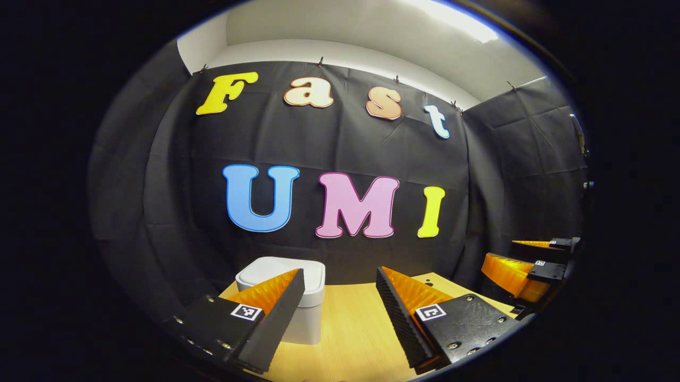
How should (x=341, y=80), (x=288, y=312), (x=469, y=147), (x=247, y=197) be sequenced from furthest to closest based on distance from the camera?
(x=469, y=147) > (x=341, y=80) > (x=247, y=197) > (x=288, y=312)

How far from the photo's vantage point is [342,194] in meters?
0.707

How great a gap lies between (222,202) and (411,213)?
0.871m

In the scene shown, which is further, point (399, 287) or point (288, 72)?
point (288, 72)

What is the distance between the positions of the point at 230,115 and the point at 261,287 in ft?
2.852

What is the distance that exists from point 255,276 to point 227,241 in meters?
0.429

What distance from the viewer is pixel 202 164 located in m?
0.585

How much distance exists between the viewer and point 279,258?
47.0 cm

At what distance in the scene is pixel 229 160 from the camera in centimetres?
61.5

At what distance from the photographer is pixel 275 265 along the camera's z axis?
41.8 centimetres

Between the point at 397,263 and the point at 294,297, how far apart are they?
0.796 m

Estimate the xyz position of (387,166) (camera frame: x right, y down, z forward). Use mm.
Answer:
(209, -153, 738)

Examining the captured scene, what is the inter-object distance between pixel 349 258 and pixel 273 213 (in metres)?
0.409

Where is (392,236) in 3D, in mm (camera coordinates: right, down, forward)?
(243, 216, 755)

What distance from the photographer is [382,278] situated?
0.129 metres

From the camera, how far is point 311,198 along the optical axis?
689 mm

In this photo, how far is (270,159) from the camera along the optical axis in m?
0.653

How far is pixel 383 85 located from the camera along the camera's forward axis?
74.3cm

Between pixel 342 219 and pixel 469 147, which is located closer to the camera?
pixel 342 219

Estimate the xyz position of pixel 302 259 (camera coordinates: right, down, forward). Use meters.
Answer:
(-0.173, 0.317, 0.696)

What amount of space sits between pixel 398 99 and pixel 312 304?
105.2 cm

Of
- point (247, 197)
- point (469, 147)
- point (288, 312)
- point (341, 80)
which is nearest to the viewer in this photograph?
point (288, 312)
